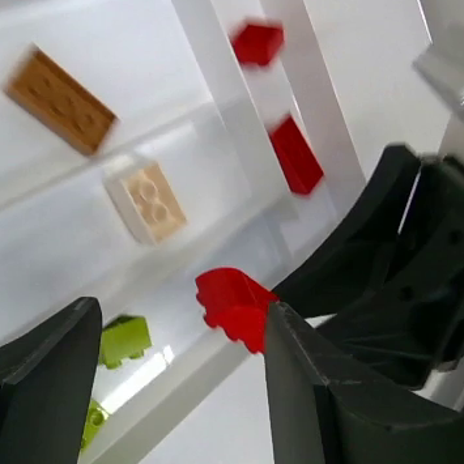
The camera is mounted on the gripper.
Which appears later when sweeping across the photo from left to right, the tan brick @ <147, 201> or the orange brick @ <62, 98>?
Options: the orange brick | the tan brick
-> the tan brick
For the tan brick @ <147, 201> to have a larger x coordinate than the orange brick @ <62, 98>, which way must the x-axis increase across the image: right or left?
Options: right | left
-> right
